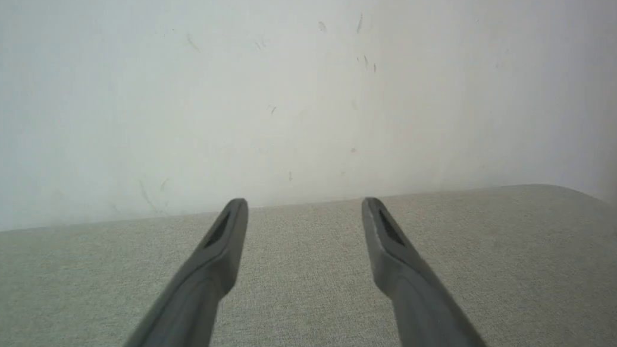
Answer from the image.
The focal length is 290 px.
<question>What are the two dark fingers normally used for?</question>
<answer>They are used for gripping and holding objects.</answer>
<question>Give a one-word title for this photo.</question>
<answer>Emptiness</answer>
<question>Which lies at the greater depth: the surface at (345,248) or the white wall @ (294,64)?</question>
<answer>the white wall @ (294,64)</answer>
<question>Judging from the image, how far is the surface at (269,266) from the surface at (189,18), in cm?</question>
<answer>36.5 cm</answer>
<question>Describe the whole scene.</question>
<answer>Two dark gripper fingers reach in from the bottom of the view over a plain, grey-brown textured surface. Behind it is a pale wall with a few scuff marks. Nothing is being held between the fingers.</answer>
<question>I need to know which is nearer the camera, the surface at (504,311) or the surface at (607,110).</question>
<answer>the surface at (504,311)</answer>
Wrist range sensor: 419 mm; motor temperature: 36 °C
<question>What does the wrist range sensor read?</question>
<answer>The wrist range sensor reads 419 mm.</answer>
